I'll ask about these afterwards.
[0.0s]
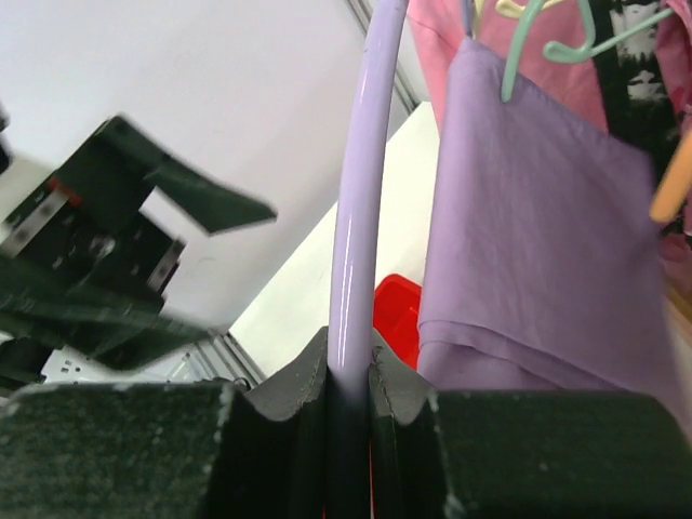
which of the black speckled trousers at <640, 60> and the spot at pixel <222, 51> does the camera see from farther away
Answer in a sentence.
Out of the black speckled trousers at <640, 60> and the spot at pixel <222, 51>, the one further from the camera is the spot at pixel <222, 51>.
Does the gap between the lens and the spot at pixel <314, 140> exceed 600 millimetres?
Yes
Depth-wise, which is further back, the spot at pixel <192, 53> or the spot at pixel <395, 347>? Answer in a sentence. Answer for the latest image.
Of the spot at pixel <192, 53> and the spot at pixel <395, 347>, the one with the larger depth is the spot at pixel <192, 53>.
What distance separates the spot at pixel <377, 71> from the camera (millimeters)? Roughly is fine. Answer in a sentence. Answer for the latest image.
The spot at pixel <377, 71> is at a depth of 108 millimetres.
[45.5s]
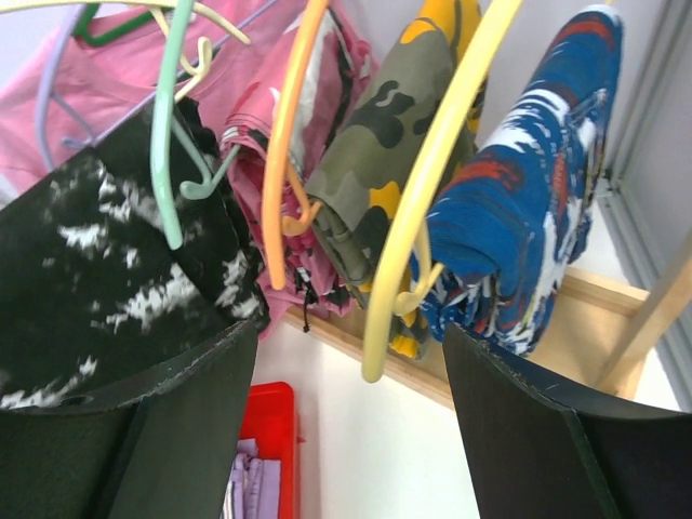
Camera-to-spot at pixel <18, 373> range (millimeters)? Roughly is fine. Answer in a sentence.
The camera depth at the spot at pixel <18, 373> is 277 millimetres.
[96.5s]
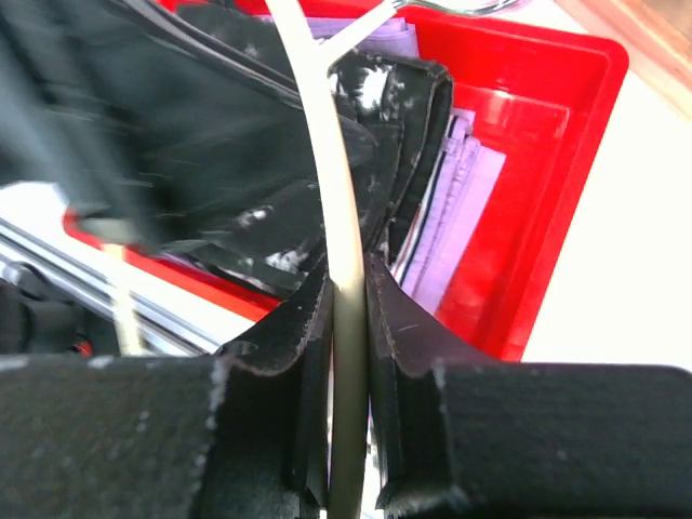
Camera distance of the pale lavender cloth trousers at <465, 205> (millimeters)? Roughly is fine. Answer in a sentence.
The z-distance from the camera to the pale lavender cloth trousers at <465, 205> is 378 millimetres.
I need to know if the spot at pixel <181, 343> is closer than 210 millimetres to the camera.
No
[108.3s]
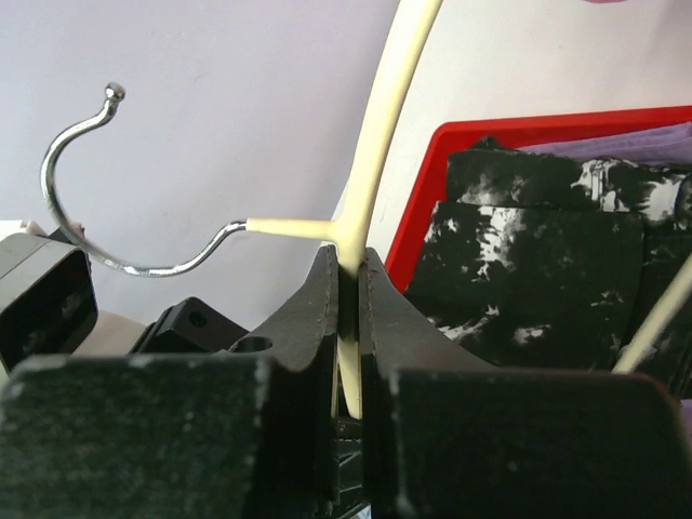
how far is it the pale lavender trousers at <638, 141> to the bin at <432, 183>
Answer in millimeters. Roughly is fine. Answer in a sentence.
A straight line from the pale lavender trousers at <638, 141> to the bin at <432, 183> would be 227 millimetres long.
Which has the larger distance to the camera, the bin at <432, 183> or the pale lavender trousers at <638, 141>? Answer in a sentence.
Of the bin at <432, 183> and the pale lavender trousers at <638, 141>, the one with the larger depth is the bin.
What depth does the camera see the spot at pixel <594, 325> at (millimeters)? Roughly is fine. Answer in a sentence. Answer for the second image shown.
Seen from the camera, the spot at pixel <594, 325> lies at a depth of 556 millimetres.
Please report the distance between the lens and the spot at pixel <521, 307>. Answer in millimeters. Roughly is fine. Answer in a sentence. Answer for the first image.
In camera coordinates, the spot at pixel <521, 307> has a depth of 201 millimetres.
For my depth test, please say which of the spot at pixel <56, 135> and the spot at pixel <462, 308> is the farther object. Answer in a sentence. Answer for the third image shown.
As for the spot at pixel <56, 135> and the spot at pixel <462, 308>, the farther away is the spot at pixel <462, 308>.
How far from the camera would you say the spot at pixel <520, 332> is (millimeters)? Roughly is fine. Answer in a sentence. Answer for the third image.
Along the camera's viewing axis, the spot at pixel <520, 332> is 297 millimetres out.
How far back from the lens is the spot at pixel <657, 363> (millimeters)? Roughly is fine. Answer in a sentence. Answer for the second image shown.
The spot at pixel <657, 363> sits 527 millimetres from the camera.
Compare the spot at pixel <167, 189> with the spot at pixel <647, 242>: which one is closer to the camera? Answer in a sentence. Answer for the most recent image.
The nearer to the camera, of the spot at pixel <167, 189> and the spot at pixel <647, 242>, is the spot at pixel <647, 242>.
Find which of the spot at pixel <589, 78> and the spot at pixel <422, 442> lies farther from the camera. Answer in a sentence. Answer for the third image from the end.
Of the spot at pixel <589, 78> and the spot at pixel <422, 442>, the one farther from the camera is the spot at pixel <422, 442>.
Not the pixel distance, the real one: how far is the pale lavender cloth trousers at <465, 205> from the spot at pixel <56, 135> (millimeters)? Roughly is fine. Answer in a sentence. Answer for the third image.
From the pale lavender cloth trousers at <465, 205> to the spot at pixel <56, 135> it is 318 millimetres.
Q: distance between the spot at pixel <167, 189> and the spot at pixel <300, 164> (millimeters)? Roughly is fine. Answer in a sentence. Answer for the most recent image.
From the spot at pixel <167, 189> to the spot at pixel <300, 164> it is 228 millimetres.
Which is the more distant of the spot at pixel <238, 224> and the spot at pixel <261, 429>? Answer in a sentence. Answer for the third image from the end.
Of the spot at pixel <238, 224> and the spot at pixel <261, 429>, the one sitting further away is the spot at pixel <261, 429>.
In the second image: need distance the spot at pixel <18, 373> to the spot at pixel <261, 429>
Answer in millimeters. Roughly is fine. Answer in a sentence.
distance from the spot at pixel <18, 373> to the spot at pixel <261, 429> is roughly 351 millimetres
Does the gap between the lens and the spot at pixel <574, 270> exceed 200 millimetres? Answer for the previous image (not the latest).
Yes
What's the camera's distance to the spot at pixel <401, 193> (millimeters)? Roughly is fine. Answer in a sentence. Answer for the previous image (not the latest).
From the lens, the spot at pixel <401, 193> is about 337 millimetres away.
